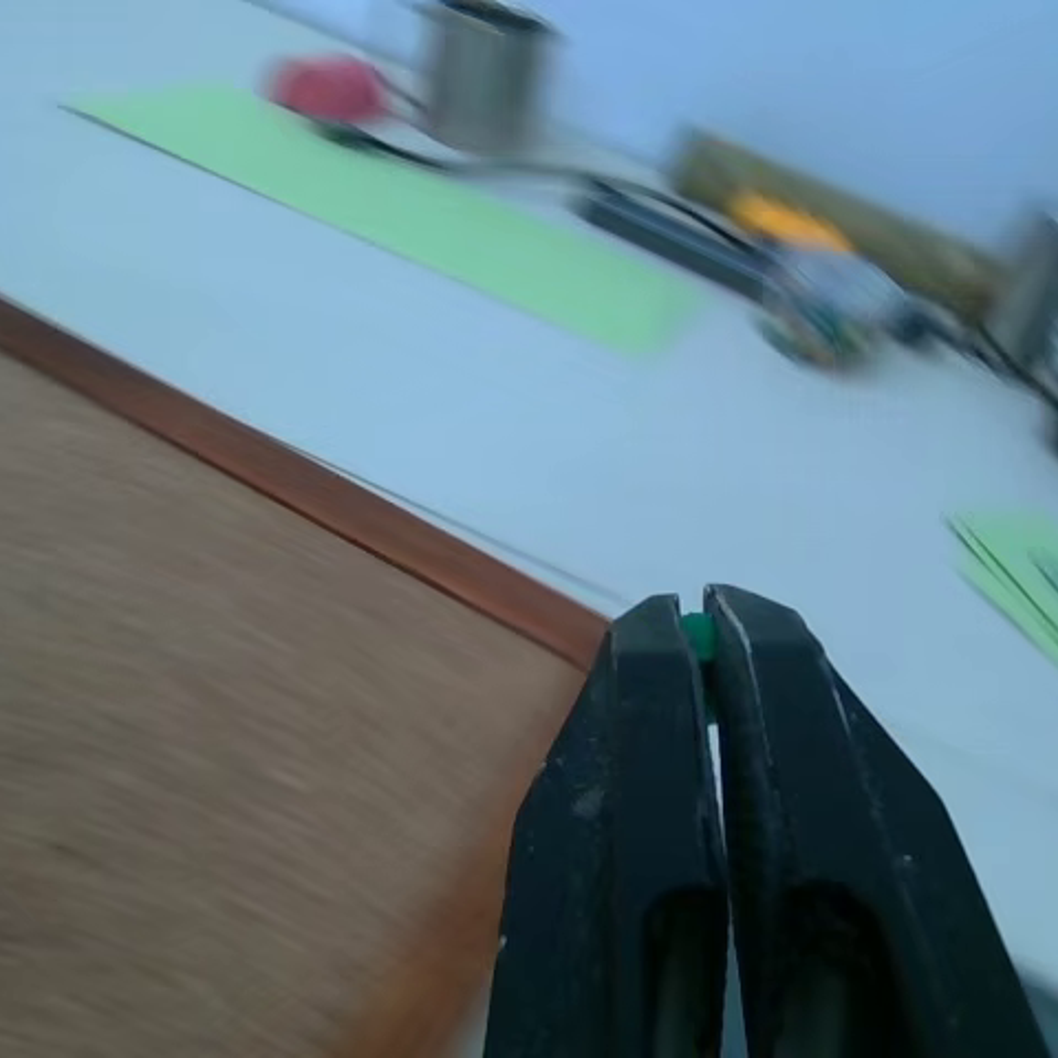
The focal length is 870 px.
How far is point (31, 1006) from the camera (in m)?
0.126
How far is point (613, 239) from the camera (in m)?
0.464
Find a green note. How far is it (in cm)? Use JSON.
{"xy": [569, 276], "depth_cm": 40.8}
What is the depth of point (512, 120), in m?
0.516
